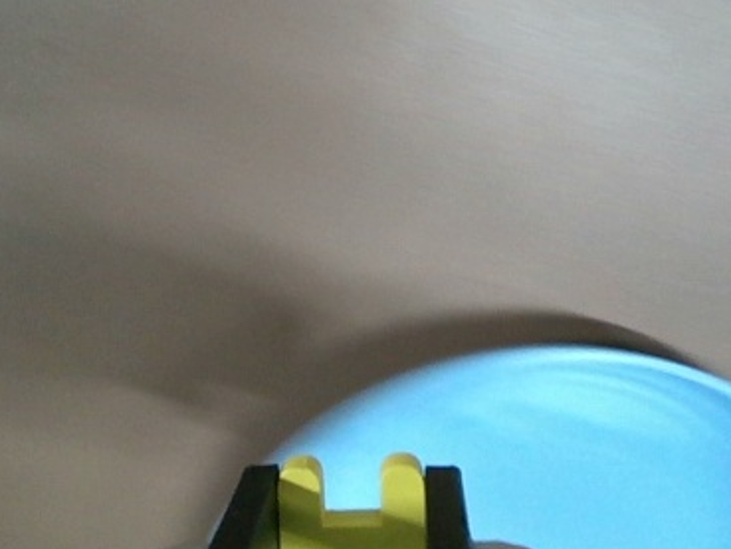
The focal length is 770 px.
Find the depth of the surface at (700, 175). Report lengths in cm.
The camera is 20.4 centimeters from the surface at (700, 175).

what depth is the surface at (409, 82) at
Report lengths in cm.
Its depth is about 19.4 centimeters.

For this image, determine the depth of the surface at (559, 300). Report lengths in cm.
I'd estimate 21.4 centimeters.

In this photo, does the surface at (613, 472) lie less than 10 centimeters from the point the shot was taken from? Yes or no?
no

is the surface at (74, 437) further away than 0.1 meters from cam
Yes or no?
yes

